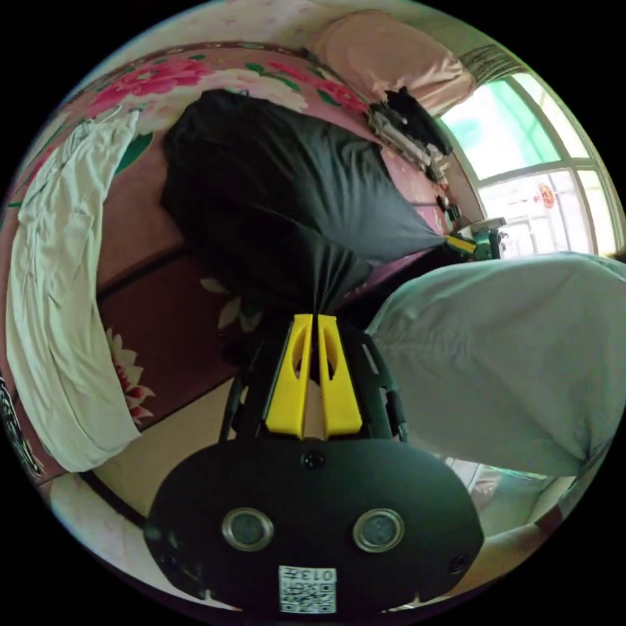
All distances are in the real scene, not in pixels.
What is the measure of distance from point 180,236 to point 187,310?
4.32 inches

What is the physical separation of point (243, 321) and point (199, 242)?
13.4 cm

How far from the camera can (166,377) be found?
198mm

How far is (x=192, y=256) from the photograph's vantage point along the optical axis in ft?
0.72

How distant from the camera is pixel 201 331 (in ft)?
0.75

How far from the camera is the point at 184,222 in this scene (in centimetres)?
20.5

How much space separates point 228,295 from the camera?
0.25 m

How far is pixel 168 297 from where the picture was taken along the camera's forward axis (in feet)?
0.66

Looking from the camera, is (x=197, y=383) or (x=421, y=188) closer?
(x=197, y=383)

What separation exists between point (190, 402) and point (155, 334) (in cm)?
11.4

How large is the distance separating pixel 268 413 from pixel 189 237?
0.885 feet

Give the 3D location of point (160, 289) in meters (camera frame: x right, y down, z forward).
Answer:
(-0.213, -0.038, 0.195)

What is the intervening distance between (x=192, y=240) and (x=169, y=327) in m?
0.13

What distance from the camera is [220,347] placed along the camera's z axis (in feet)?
0.80

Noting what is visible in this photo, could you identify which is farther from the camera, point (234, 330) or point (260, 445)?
point (234, 330)

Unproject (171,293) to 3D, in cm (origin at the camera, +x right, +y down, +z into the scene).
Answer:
(-19.9, -3.2, 20.5)

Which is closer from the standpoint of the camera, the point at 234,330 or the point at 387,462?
the point at 387,462

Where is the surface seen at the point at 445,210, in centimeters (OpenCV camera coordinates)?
(79.5, -65.4, 84.8)

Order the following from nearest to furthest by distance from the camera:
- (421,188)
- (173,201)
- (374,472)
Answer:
1. (374,472)
2. (173,201)
3. (421,188)

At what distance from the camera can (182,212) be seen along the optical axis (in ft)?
0.65

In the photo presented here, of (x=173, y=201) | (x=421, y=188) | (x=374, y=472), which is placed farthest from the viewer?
(x=421, y=188)

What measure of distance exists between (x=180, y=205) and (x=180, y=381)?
0.26m

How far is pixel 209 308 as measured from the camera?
9.24 inches
